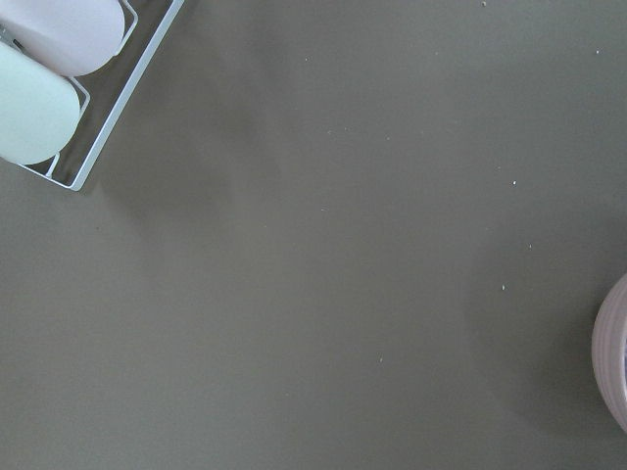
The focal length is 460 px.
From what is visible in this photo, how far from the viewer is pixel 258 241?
1.372 ft

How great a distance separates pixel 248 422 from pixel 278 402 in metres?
0.032

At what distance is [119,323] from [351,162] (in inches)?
10.15

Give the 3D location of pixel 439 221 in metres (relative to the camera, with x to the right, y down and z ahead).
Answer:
(0.116, -0.015, 0.422)

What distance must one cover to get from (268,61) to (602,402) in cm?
43.9

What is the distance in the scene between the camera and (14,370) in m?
0.406

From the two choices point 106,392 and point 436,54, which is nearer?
point 106,392

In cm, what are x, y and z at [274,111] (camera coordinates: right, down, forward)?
(-3.7, -11.9, 42.8)

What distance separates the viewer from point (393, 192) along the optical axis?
1.389ft

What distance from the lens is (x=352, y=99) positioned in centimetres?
43.0

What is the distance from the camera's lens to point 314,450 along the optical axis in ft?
1.326

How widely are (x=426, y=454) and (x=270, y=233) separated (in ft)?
0.794

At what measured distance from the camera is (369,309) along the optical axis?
1.360 ft

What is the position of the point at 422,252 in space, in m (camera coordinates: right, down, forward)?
(0.100, 0.013, 0.419)

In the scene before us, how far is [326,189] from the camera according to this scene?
1.387 feet

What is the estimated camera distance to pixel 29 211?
16.44 inches

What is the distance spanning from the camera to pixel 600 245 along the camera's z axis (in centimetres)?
42.2

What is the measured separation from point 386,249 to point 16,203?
34.3cm

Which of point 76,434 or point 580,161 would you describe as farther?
point 580,161

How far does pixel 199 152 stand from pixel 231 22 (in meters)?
0.130
